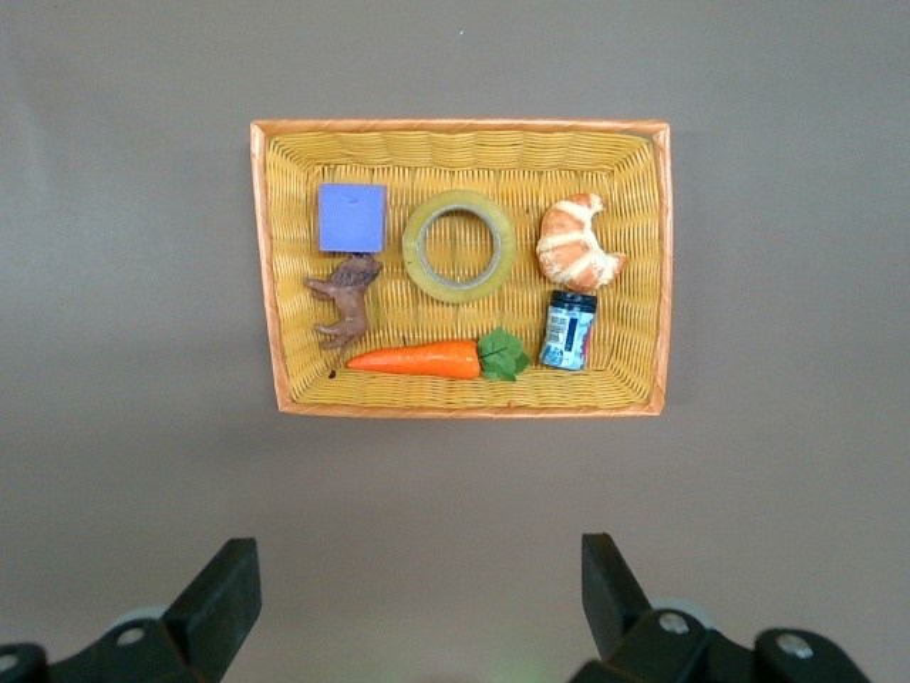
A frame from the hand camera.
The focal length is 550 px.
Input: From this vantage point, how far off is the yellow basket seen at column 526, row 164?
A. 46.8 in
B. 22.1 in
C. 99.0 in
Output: B. 22.1 in
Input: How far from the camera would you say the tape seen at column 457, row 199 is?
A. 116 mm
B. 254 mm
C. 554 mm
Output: C. 554 mm
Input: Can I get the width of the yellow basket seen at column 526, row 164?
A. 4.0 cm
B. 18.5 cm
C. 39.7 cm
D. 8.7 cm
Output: C. 39.7 cm
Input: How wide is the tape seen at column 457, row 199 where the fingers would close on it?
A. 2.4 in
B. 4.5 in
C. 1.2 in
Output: B. 4.5 in
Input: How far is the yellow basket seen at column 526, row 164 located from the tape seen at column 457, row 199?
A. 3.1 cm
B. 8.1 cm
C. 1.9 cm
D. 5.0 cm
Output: B. 8.1 cm
